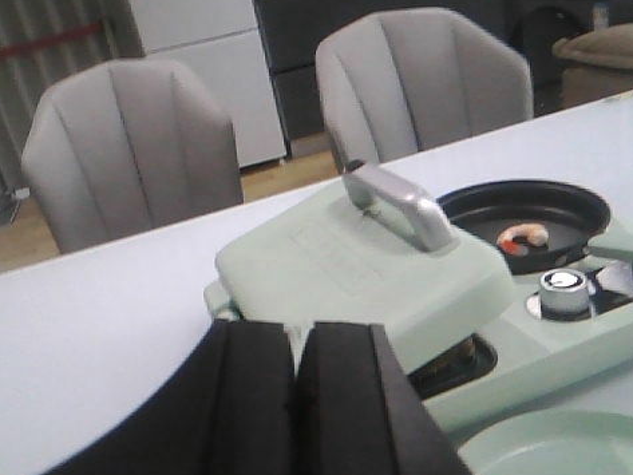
The depth of the spot at pixel (573, 181) is 0.834 m.
Seen from the camera, the spot at pixel (391, 277) lies at a depth of 0.449 m.
The camera sees the spot at pixel (479, 459) at a depth of 0.434 m.
Of the spot at pixel (382, 258) and the spot at pixel (225, 187), the more distant from the viewpoint is the spot at pixel (225, 187).
Relative to the camera, the spot at pixel (490, 396) sits at a depth of 0.442 m.
From the lens, the spot at pixel (428, 226) is about 0.449 m away.
